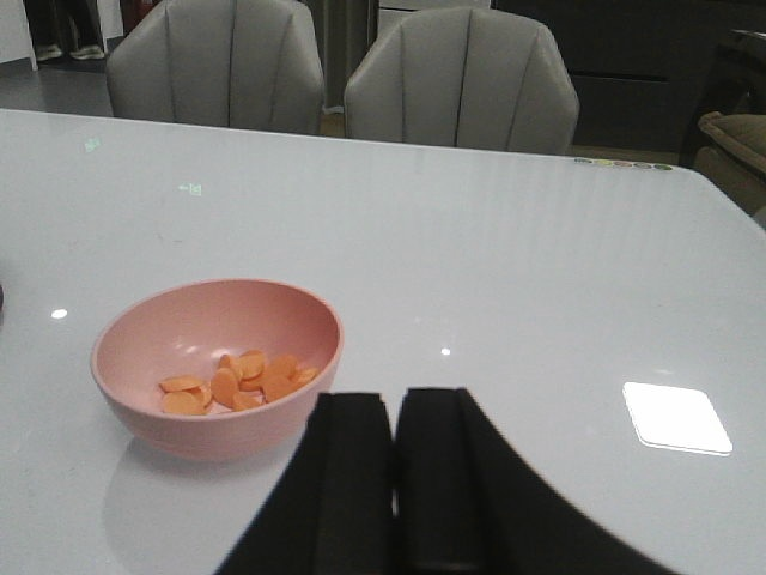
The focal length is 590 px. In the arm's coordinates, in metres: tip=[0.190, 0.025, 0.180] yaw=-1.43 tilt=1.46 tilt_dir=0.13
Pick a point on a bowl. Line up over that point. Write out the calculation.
Bowl: at (176, 332)
Going straight down, the gripper lands at: (394, 435)
Offset right in the image ≈ -0.131 m
Offset up in the image ≈ 0.228 m
Image right, in the arm's axes = (cos(yaw), sin(yaw)) = (cos(-1.43), sin(-1.43)) = (0.140, -0.990)
Image up, in the arm's axes = (-sin(yaw), cos(yaw)) = (0.990, 0.140)
Move = offset right * image right + offset up * image up = -0.131 * (0.140, -0.990) + 0.228 * (0.990, 0.140) = (0.207, 0.162) m
New position = tip + move = (0.190, 0.025) + (0.207, 0.162) = (0.397, 0.187) m
Length of the move = sqrt(0.207^2 + 0.162^2) = 0.263 m
Lined up to begin with (within 0.02 m)? 0.263 >= 0.02, so no
